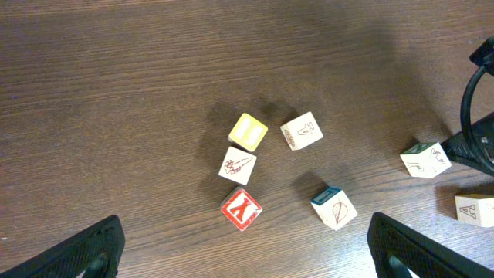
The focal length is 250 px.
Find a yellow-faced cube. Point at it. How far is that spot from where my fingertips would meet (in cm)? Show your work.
Where the fingertips would meet: pixel (245, 228), depth ≈ 9.5 cm
Yellow-faced cube: pixel (247, 131), depth ≈ 25.2 cm
Ahead = object depth - fingertip depth = 25.2 - 9.5 = 15.7 cm
Right of the fingertips ≈ 0.0 cm
Down from the fingertips ≈ -4.2 cm
Total distance = √(ahead² + right² + down²) = √(15.7² + 0.0² + (-4.2)²) = 16.3 cm
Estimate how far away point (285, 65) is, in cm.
29.7
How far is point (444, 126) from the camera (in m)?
0.313
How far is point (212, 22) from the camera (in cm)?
29.2
